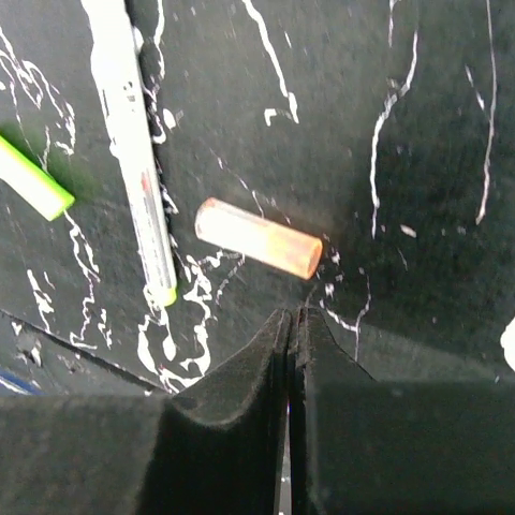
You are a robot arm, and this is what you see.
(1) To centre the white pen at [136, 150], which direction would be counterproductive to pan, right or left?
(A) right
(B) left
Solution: A
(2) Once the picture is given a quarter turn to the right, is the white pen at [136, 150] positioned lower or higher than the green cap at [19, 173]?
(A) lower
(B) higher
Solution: A
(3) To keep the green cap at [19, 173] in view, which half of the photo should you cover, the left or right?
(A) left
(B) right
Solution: B
